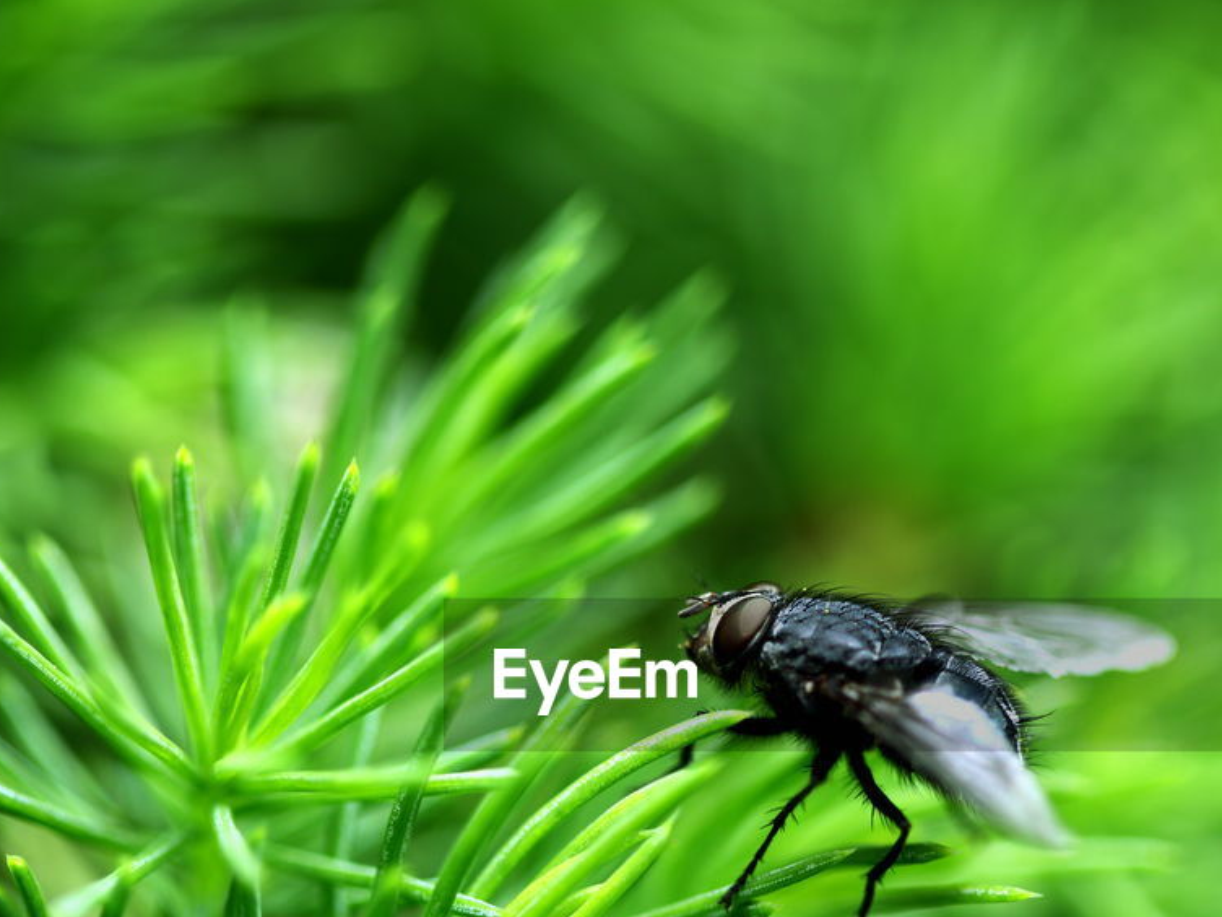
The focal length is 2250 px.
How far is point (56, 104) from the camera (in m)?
0.069
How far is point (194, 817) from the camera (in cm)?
4.9
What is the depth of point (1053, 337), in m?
0.077
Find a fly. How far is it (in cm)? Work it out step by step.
Location: (909, 695)
Endpoints: (691, 657), (1162, 662)
Size in the image = √((1162 − 691)² + (662 − 657)²) = 471 px
True size ≈ 1.2 cm
Distance = focal length × true size / size in the image = 2250 × 1.2 / 471 = 5.7 cm
